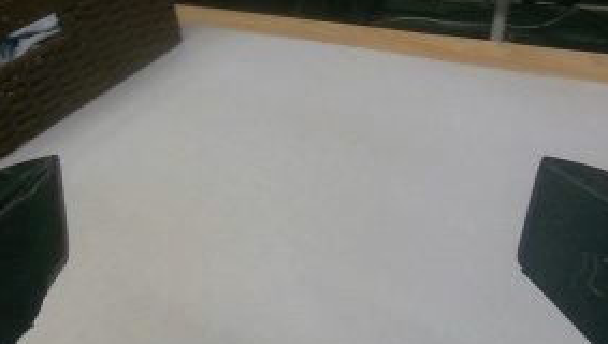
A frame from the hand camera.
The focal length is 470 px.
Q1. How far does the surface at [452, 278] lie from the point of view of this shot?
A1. 259 mm

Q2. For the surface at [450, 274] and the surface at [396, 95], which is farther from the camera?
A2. the surface at [396, 95]

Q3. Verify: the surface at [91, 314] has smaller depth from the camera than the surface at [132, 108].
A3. yes

